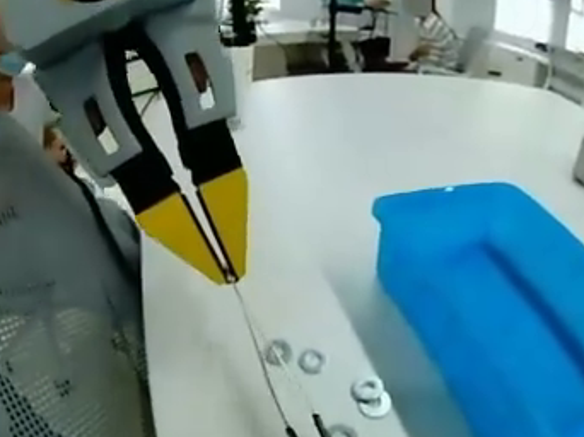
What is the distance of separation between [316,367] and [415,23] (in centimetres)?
221.3

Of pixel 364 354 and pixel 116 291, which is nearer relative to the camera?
pixel 364 354

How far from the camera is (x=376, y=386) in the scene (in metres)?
0.159

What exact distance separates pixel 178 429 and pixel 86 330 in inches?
3.01

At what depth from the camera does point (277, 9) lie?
12.502 ft

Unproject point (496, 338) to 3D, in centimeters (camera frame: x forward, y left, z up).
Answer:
(17.6, -11.9, -6.5)

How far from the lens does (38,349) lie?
133mm

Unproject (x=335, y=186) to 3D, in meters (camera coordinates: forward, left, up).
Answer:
(0.325, -0.039, 0.029)

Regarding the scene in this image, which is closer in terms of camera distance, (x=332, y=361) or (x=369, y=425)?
(x=369, y=425)

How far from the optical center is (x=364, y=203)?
29.9 cm

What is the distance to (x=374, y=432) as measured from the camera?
0.140 meters

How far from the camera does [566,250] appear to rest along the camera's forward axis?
0.179m

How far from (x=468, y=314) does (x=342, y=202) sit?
145 mm

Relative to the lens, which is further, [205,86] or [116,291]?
[116,291]

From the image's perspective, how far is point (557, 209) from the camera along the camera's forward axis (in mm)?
302

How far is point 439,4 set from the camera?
3201mm

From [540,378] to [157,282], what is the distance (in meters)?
0.248

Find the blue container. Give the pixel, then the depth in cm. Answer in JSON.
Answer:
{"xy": [519, 318], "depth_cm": 18.7}
